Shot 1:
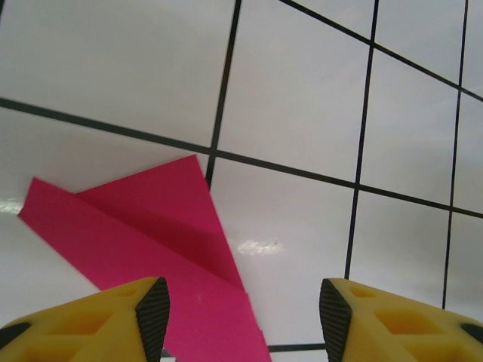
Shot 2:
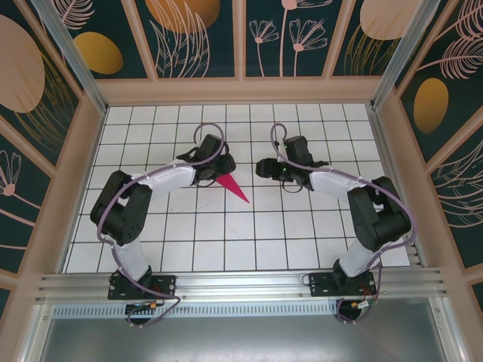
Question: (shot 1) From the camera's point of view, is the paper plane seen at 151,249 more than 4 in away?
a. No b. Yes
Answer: b.

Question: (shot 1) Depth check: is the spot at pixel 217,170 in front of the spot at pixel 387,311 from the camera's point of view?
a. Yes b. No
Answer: b.

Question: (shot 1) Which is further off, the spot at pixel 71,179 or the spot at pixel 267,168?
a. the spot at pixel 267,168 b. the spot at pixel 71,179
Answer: a.

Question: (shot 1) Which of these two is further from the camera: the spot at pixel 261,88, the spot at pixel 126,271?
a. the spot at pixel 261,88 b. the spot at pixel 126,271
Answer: a.

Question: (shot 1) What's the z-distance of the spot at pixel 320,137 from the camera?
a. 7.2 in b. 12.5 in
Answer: a.

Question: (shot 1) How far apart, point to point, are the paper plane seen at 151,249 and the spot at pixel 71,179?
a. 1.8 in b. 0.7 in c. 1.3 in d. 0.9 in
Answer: a.

